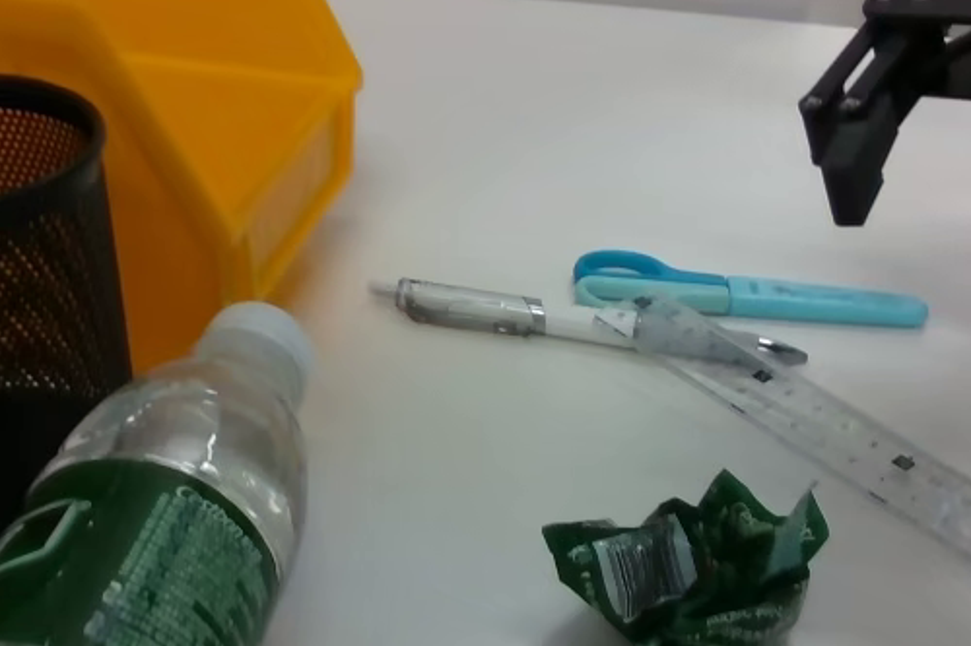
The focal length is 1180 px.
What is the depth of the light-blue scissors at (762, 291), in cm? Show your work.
Actual span ≈ 12.3 cm
Endpoints: (573, 275), (927, 305)
Span in the image = √((927 − 573)² + (305 − 275)²) = 355 px
Depth = focal length × actual span ÷ span in the image = 1180 × 12.3 ÷ 355 = 40.9 cm
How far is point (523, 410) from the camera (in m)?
0.37
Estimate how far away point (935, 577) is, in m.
0.31
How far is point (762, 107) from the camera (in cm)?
59.2
